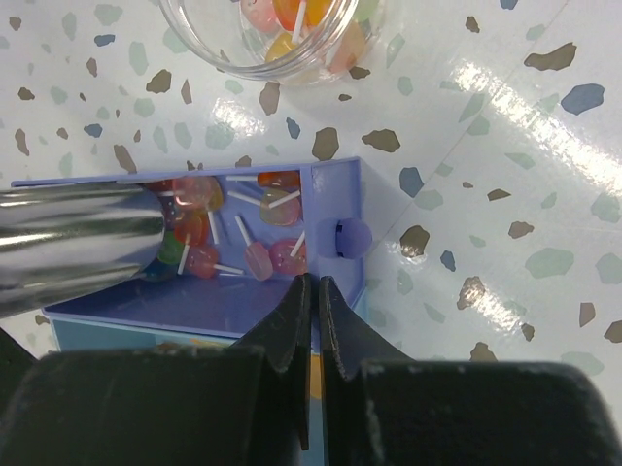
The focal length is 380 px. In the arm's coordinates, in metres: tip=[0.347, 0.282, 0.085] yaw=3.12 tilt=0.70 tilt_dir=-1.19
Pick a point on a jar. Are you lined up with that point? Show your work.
Jar: pixel (238, 36)
Going straight down, the gripper lands at: (332, 266)
Error right in the image ≈ -0.067 m
Error up in the image ≈ 0.111 m
Image right, in the arm's axes = (cos(yaw), sin(yaw)) = (cos(3.12), sin(3.12)) = (-1.000, 0.022)
Image up, in the arm's axes = (-sin(yaw), cos(yaw)) = (-0.022, -1.000)
Move = error right · image right + error up · image up = -0.067 · (-1.000, 0.022) + 0.111 · (-0.022, -1.000) = (0.065, -0.112) m
New position = tip + move = (0.347, 0.282) + (0.065, -0.112) = (0.412, 0.170) m
Distance to move = √(0.065² + (-0.112)²) = 0.129 m
Lined up (within 0.02 m)? 0.129 ≥ 0.02, so no
